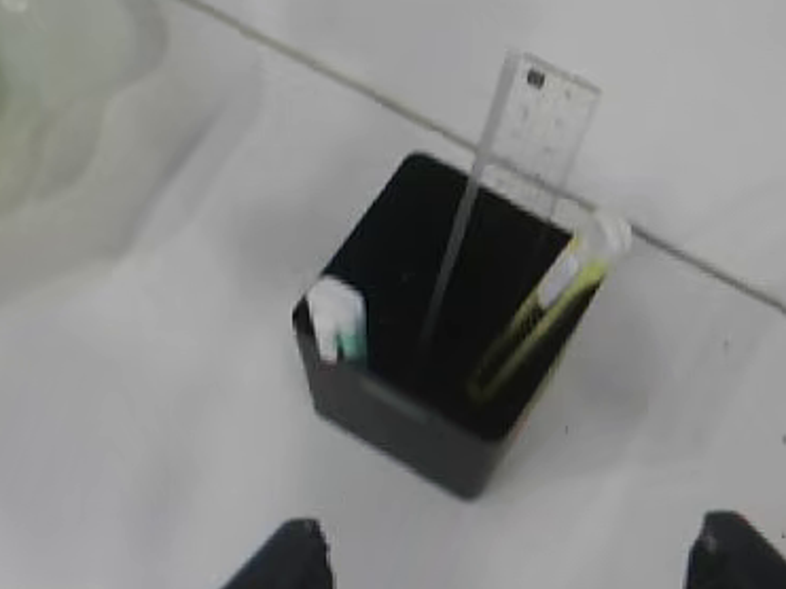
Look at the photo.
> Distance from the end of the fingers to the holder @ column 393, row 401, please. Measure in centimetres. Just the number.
20.5
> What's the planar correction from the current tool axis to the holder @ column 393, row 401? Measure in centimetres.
left 3.1 and down 8.1
